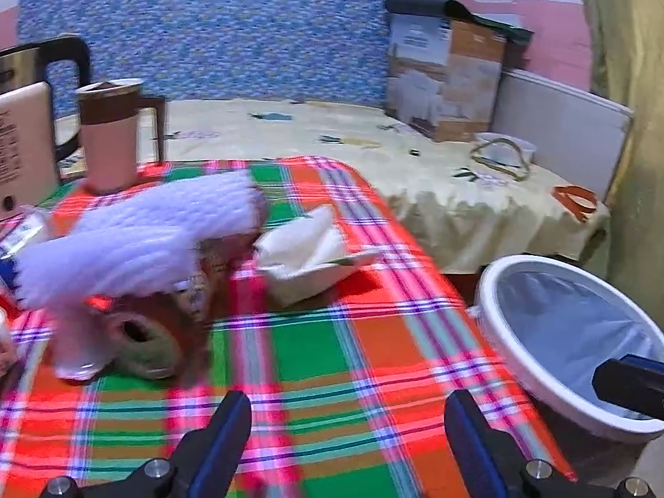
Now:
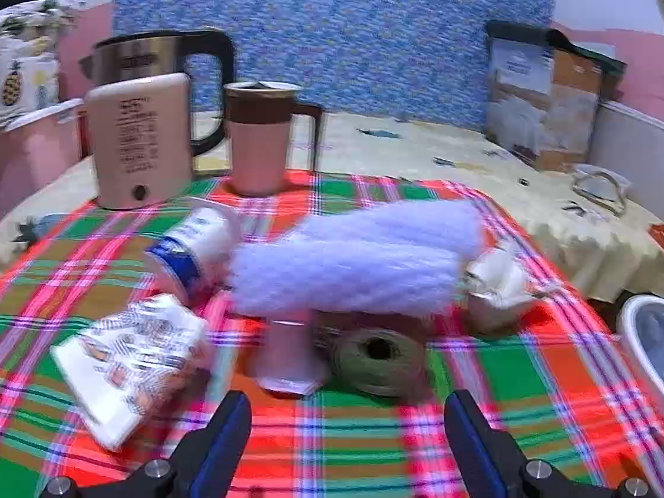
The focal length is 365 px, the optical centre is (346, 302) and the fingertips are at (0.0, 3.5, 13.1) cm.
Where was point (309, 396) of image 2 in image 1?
[92, 381]
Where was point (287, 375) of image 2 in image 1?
[75, 363]
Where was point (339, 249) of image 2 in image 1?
[83, 238]
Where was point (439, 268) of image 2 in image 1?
[158, 245]
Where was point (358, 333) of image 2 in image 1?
[114, 318]
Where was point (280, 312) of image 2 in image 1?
[48, 305]
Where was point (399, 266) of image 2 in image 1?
[123, 248]
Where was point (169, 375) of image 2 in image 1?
out of view
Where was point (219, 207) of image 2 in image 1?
[41, 212]
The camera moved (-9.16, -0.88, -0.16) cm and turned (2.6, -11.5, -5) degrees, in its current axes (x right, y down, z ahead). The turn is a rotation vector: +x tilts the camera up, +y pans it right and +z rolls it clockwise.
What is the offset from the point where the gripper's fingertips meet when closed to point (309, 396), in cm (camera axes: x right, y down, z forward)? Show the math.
Match in image 1: (92, 381)
Lens distortion: too large to triangulate
Estimated depth ≈ 19.1 cm
Right of the camera ≈ -2.0 cm
Down from the camera ≈ 5.1 cm
Offset = (right, down, depth) − fingertips = (-2.0, 5.1, 19.1) − (0.0, 3.5, 13.1) = (-2.0, 1.6, 6.0) cm
Is that point where the fingertips would close? no
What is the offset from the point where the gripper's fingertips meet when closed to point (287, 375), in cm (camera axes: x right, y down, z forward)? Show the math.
Match in image 1: (75, 363)
Lens distortion: too large to triangulate
Estimated depth ≈ 19.2 cm
Right of the camera ≈ -3.2 cm
Down from the camera ≈ 4.0 cm
Offset = (right, down, depth) − fingertips = (-3.2, 4.0, 19.2) − (0.0, 3.5, 13.1) = (-3.2, 0.5, 6.1) cm
Is that point where the fingertips would close? no
